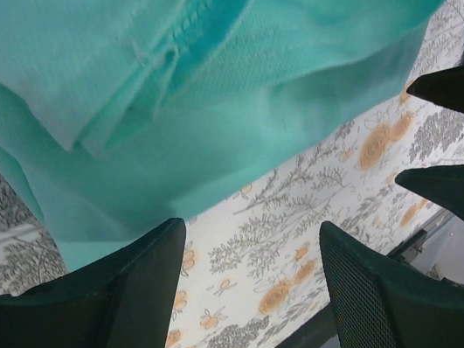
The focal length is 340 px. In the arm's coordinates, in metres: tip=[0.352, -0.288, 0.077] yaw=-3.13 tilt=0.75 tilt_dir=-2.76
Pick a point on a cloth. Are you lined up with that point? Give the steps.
Cloth: at (141, 100)
Spot straight below the gripper: (214, 197)
Gap right in the image ~ -0.036 m
Gap up in the image ~ 0.065 m
Image right, in the arm's axes = (cos(yaw), sin(yaw)) = (cos(-3.13), sin(-3.13)) = (-1.000, -0.012)
Image up, in the arm's axes = (-sin(yaw), cos(yaw)) = (0.012, -1.000)
Move = gap right * image right + gap up * image up = -0.036 * (-1.000, -0.012) + 0.065 * (0.012, -1.000) = (0.037, -0.065) m
New position = tip + move = (0.352, -0.288) + (0.037, -0.065) = (0.389, -0.353) m
Length of the move = sqrt(0.037**2 + (-0.065)**2) = 0.075 m
Lined up (within 0.02 m)? 0.075 >= 0.02, so no
